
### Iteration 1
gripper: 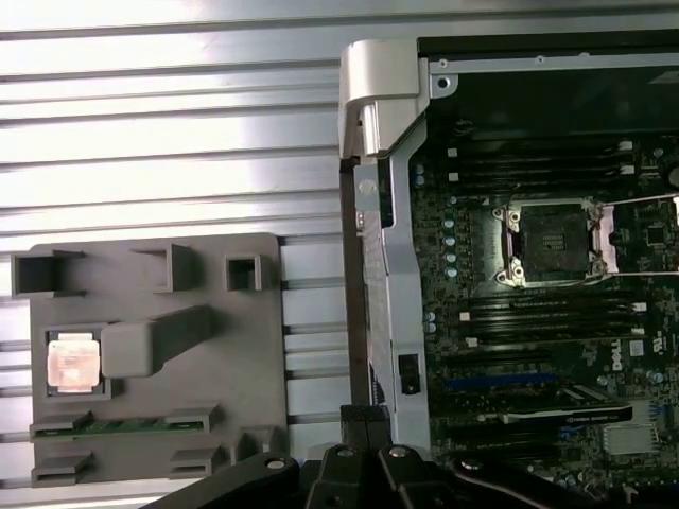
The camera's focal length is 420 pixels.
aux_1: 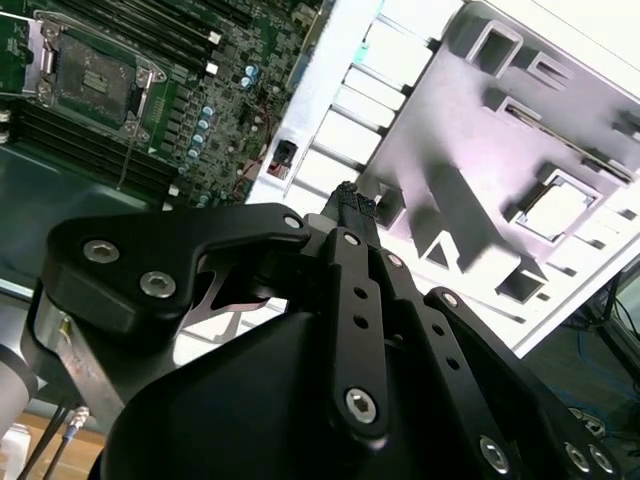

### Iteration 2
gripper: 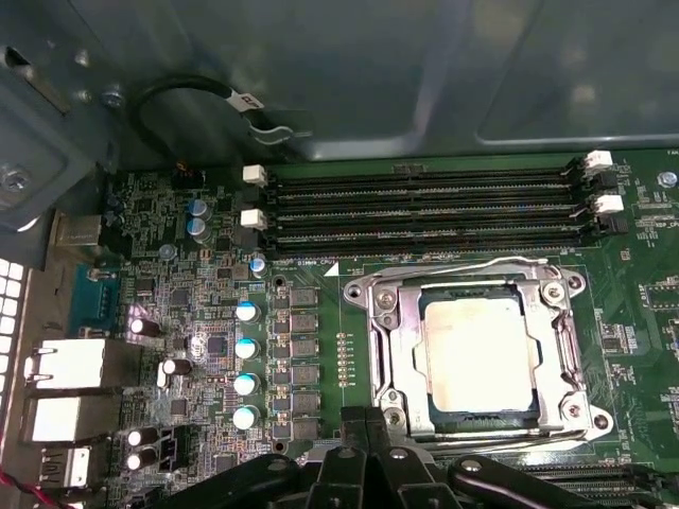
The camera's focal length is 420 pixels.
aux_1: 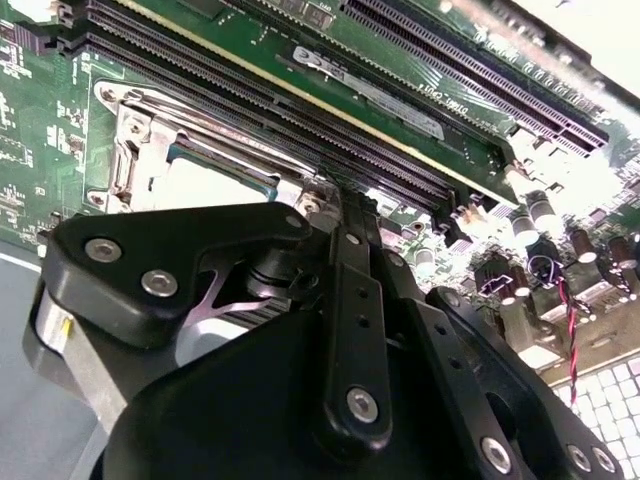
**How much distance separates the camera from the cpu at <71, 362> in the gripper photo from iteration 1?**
Approximately 0.349 m.

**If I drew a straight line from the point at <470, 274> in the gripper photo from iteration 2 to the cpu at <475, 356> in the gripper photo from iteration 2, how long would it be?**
Approximately 0.035 m.

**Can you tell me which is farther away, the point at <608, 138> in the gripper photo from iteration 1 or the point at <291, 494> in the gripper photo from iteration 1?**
The point at <608, 138> in the gripper photo from iteration 1.

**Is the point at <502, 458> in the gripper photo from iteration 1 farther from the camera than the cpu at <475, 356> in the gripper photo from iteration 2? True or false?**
True.

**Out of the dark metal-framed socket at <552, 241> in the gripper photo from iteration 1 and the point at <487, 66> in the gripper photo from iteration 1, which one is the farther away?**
The dark metal-framed socket at <552, 241> in the gripper photo from iteration 1.

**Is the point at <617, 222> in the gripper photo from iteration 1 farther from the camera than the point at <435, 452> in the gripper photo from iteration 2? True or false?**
True.

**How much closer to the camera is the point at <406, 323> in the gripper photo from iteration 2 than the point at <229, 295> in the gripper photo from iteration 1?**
0.200 m.

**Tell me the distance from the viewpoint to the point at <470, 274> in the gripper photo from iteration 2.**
Approximately 0.178 m.

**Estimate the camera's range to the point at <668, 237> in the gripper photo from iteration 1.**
Approximately 0.364 m.

